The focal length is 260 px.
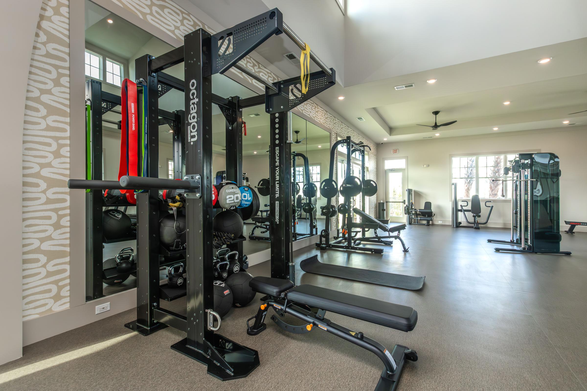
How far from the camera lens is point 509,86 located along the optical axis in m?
6.21

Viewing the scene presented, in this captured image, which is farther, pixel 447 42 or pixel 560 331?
pixel 447 42

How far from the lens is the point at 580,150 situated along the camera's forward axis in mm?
8500

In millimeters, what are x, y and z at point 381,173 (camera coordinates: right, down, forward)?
(3930, -1003, 11555)

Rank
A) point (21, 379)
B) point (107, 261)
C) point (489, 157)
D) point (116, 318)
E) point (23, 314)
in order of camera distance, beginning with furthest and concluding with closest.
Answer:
1. point (489, 157)
2. point (107, 261)
3. point (116, 318)
4. point (23, 314)
5. point (21, 379)

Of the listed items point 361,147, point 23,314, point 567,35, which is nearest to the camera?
point 23,314

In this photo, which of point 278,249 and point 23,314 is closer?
point 23,314

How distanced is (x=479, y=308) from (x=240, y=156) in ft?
10.1

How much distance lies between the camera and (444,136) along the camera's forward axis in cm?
1014

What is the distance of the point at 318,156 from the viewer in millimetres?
6406

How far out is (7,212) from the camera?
163 centimetres

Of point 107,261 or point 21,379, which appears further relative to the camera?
point 107,261

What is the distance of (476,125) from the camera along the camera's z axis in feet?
28.7

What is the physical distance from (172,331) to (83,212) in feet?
3.98

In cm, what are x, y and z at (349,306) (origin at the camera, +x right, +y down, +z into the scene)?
(37, 73, 169)

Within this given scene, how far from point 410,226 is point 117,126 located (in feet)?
31.4

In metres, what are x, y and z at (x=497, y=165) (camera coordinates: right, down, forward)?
(7.62, -1.13, 9.63)

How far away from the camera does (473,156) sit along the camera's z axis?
32.6 feet

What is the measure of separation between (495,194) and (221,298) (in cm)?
1113

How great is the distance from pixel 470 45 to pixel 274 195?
4.21m

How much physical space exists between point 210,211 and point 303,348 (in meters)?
1.17

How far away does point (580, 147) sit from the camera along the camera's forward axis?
27.9 ft

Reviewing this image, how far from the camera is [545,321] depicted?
2230mm
